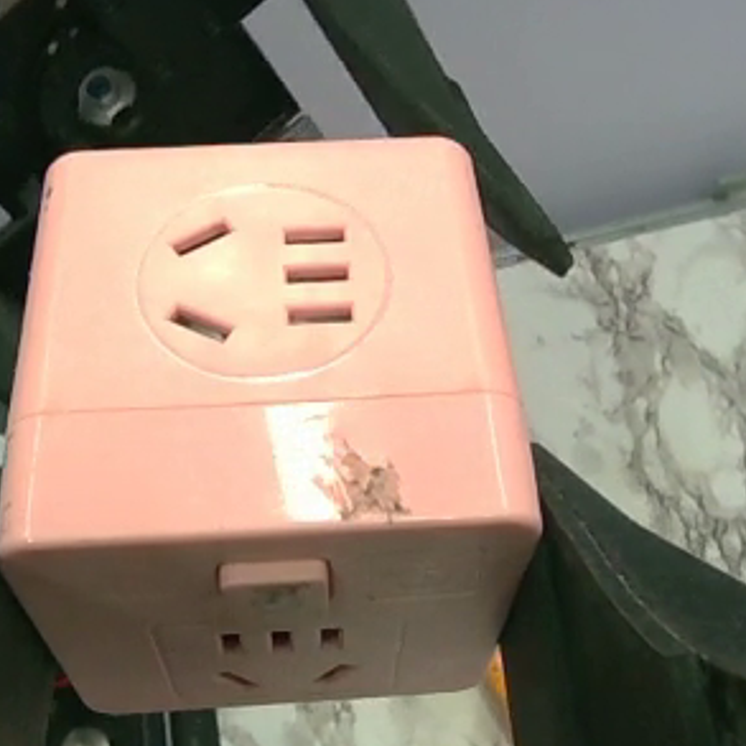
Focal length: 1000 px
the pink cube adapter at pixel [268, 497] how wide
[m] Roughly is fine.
Around 0.06 m.
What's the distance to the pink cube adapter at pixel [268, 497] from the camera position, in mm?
Around 105 mm.
